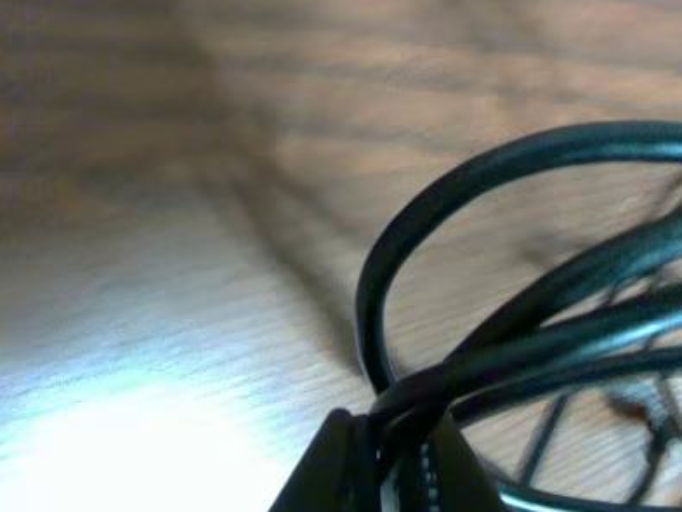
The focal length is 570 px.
estimated depth of the spot at column 318, row 462 ... 3 inches
lens-to-spot at column 347, row 389 distance ... 7 inches
nearer to lens (the spot at column 330, row 131 / the spot at column 632, row 471) ... the spot at column 330, row 131
the spot at column 242, row 80 range from camera ... 6 inches
the spot at column 98, row 243-the spot at column 306, row 358 closer to camera ... the spot at column 98, row 243
